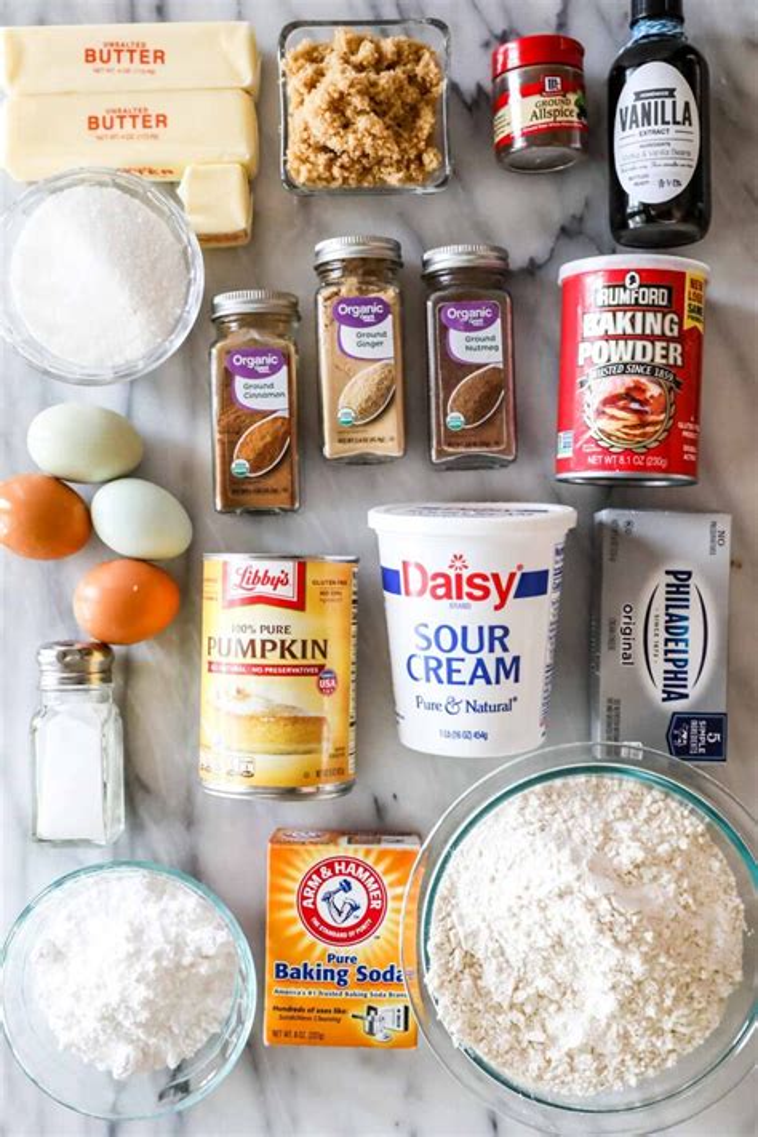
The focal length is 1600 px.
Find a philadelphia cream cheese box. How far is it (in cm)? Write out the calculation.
Location: (662, 630)
Endpoints: (659, 512), (662, 749)
Size in the image = sqrt((662 - 659)^2 + (749 - 512)^2) = 237 px
Real size ≈ 11.3 cm
Distance = focal length * real size / size in the image = 1600 * 11.3 / 237 = 76.3 cm
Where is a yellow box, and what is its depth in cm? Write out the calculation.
Location: (336, 939)
Endpoints: (336, 830), (336, 1045)
Size in the image = 1045 - 830 = 215 px
Real size ≈ 10.2 cm
Distance = focal length * real size / size in the image = 1600 * 10.2 / 215 = 75.9 cm
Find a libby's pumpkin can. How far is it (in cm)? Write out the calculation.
Location: (277, 675)
Endpoints: (277, 797), (280, 557)
Size in the image = sqrt((280 - 277)^2 + (797 - 557)^2) = 240 px
Real size ≈ 11.1 cm
Distance = focal length * real size / size in the image = 1600 * 11.1 / 240 = 74.0 cm
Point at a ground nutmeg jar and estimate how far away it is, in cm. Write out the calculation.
Location: (469, 357)
Endpoints: (466, 245), (474, 467)
Size in the image = sqrt((474 - 466)^2 + (467 - 245)^2) = 222 px
Real size ≈ 10.6 cm
Distance = focal length * real size / size in the image = 1600 * 10.6 / 222 = 76.4 cm
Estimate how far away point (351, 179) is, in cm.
77.3
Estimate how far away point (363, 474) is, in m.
0.798
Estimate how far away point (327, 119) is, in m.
0.757
